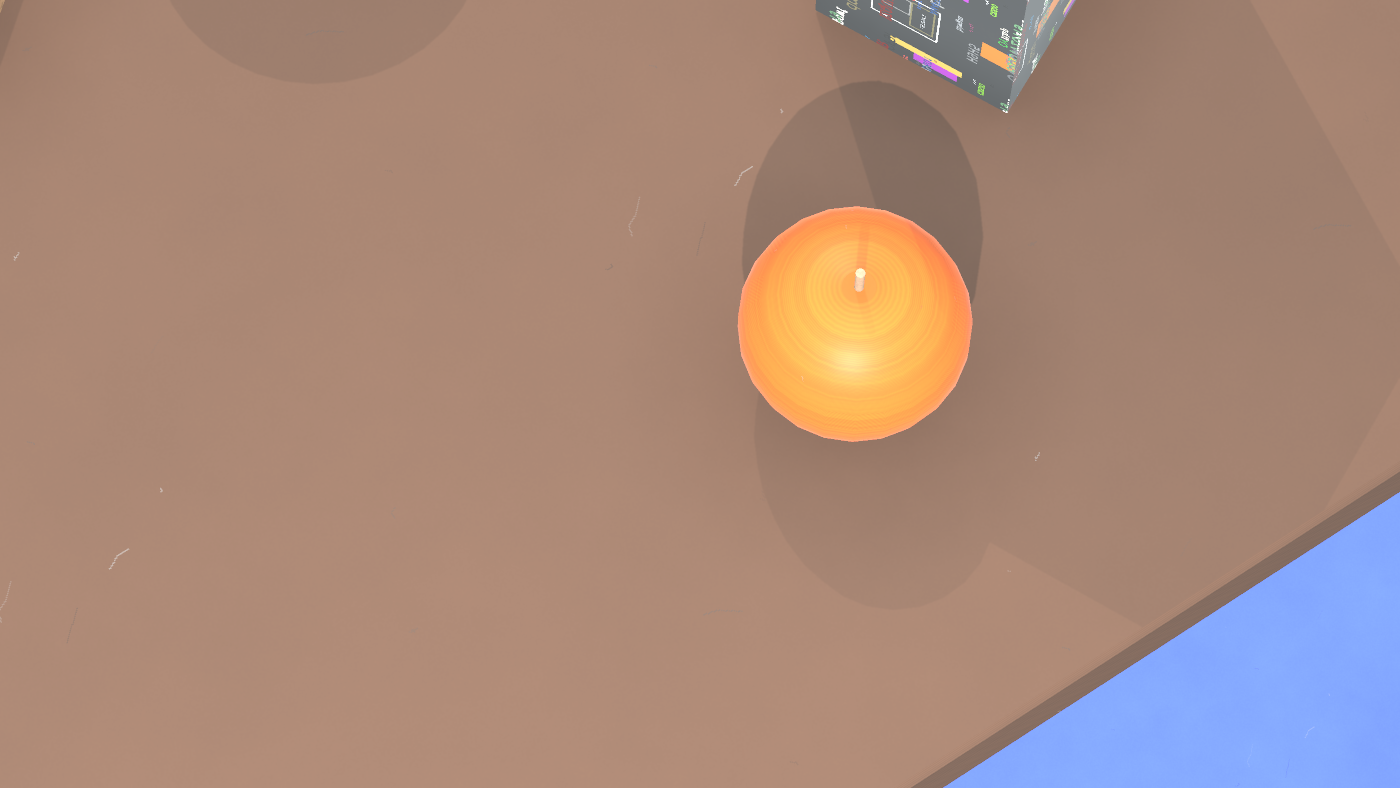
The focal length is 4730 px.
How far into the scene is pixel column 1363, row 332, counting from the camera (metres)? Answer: Pixel column 1363, row 332 sits about 1.26 m away.
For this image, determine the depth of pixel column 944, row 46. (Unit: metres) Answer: The camera is 1.26 m from pixel column 944, row 46.
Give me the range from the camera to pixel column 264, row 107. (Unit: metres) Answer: Somewhere near 1.28 m.
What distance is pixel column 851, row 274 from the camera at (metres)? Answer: Approximately 1.21 m.
